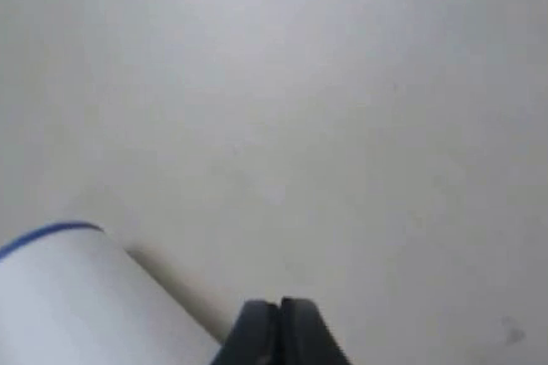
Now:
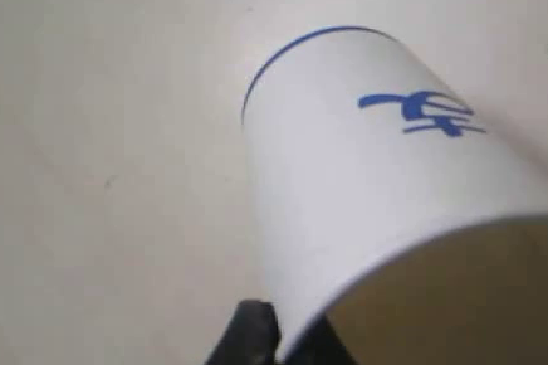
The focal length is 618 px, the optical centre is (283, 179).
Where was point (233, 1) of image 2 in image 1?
out of view
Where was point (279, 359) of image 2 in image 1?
on the gripper
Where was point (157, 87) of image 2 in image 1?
out of view
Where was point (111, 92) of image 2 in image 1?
out of view
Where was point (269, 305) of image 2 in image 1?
on the gripper
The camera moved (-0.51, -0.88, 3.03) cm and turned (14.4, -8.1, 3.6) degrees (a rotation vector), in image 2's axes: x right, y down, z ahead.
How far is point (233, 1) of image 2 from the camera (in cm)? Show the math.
Same point in image 1: out of view, so can't triangulate
Depth ≈ 24.6 cm
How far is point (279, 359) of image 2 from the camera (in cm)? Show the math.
Same point in image 1: it moves with the camera, so can't triangulate
Depth ≈ 9.7 cm
